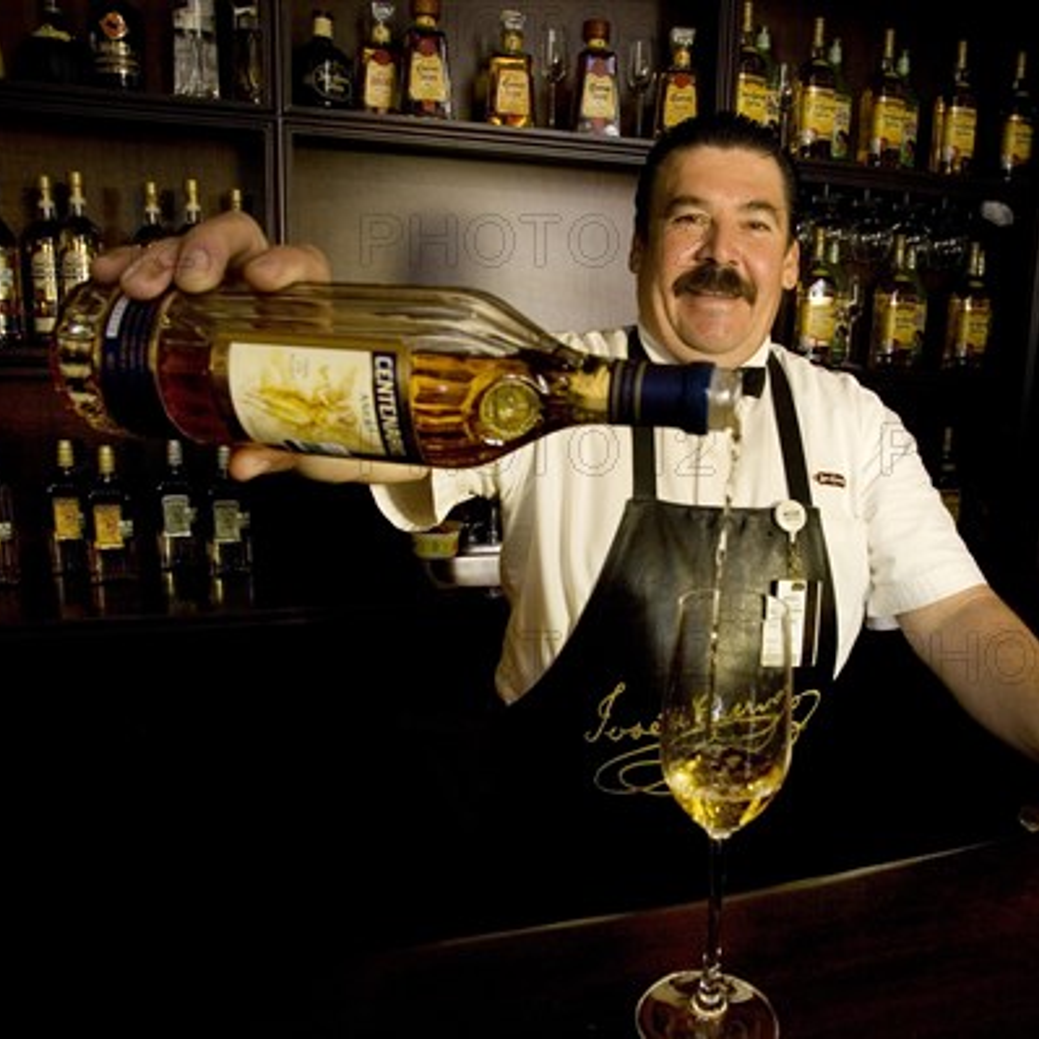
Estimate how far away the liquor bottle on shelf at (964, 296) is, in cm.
268.8
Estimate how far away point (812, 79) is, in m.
2.412
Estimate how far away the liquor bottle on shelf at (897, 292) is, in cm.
263.5
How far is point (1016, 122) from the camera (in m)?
2.592
